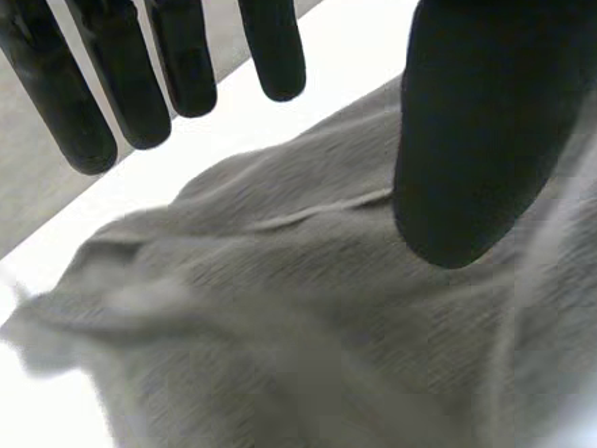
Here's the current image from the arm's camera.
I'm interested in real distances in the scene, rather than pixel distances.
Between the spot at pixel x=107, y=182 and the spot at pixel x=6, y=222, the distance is 12.9 cm.
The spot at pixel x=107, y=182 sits 62.3 cm from the camera.
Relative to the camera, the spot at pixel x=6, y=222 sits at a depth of 60.6 cm.
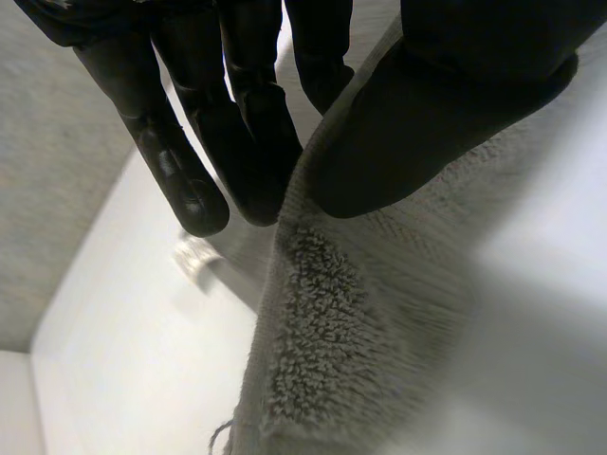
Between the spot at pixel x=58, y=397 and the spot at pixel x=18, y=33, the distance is 49.8 cm.
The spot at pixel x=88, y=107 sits 59.1 cm from the camera.
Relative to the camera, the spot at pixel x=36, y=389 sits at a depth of 52.3 cm.
